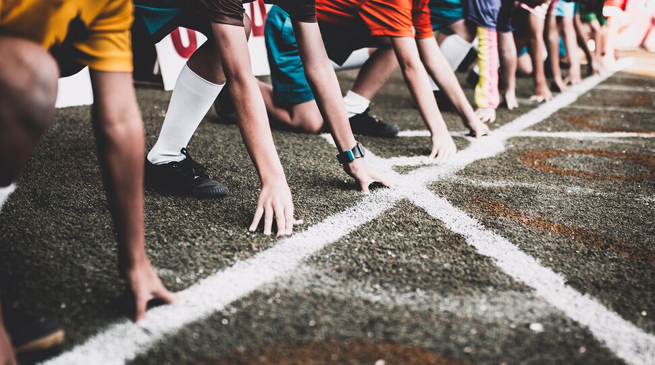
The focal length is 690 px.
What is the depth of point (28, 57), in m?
1.142
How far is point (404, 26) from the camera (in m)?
2.239
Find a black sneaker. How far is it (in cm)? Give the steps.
Position in the image: (184, 178)
Edges: (146, 169), (227, 188)
Apparent size = sqrt((227 - 146)^2 + (188 - 169)^2) = 83 px
Physical size: about 23.1 cm
Distance = focal length * physical size / apparent size = 690 * 23.1 / 83 = 192.0 cm
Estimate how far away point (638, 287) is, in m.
1.494
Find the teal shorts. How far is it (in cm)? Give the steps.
Position in the image: (285, 60)
Edges: (273, 7), (294, 103)
Apparent size = sqrt((294 - 273)^2 + (103 - 7)^2) = 98 px
Physical size: about 37.7 cm
Distance = focal length * physical size / apparent size = 690 * 37.7 / 98 = 265.4 cm
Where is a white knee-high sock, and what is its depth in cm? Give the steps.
Position in the image: (183, 115)
Edges: (159, 163), (202, 78)
Apparent size = sqrt((202 - 159)^2 + (163 - 78)^2) = 95 px
Physical size: about 27.0 cm
Distance = focal length * physical size / apparent size = 690 * 27.0 / 95 = 196.1 cm
